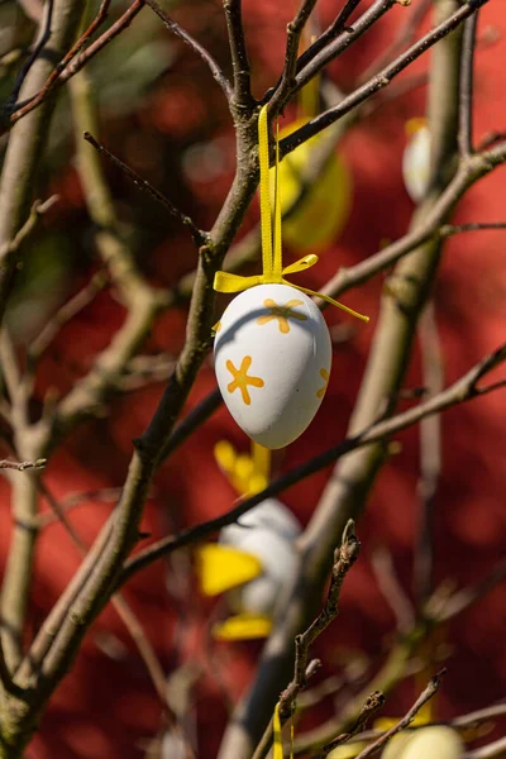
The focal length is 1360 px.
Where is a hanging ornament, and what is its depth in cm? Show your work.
Pixel: (272, 337)
Endpoints: (265, 106), (275, 448)
Size in the image = sqrt((275 - 265)^2 + (448 - 106)^2) = 342 px
Physical size: about 10.8 cm
Depth = focal length * physical size / size in the image = 1360 * 10.8 / 342 = 42.9 cm
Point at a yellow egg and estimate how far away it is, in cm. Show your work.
Pixel: (316, 199)
Endpoints: (304, 119), (318, 249)
Size in the image = sqrt((318 - 304)^2 + (249 - 119)^2) = 131 px
Physical size: about 6.6 cm
Depth = focal length * physical size / size in the image = 1360 * 6.6 / 131 = 68.5 cm
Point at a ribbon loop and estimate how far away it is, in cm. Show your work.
Pixel: (266, 234)
Endpoints: (261, 110), (281, 282)
Size in the image = sqrt((281 - 261)^2 + (282 - 110)^2) = 173 px
Physical size: about 5.6 cm
Depth = focal length * physical size / size in the image = 1360 * 5.6 / 173 = 44.0 cm
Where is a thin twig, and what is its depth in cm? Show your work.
Pixel: (429, 456)
Endpoints: (421, 602), (431, 301)
Size in the image = sqrt((431 - 421)^2 + (602 - 301)^2) = 301 px
Physical size: about 16.9 cm
Depth = focal length * physical size / size in the image = 1360 * 16.9 / 301 = 76.4 cm
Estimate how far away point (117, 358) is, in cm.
73.1
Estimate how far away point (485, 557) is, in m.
0.87
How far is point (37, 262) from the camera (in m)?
0.90
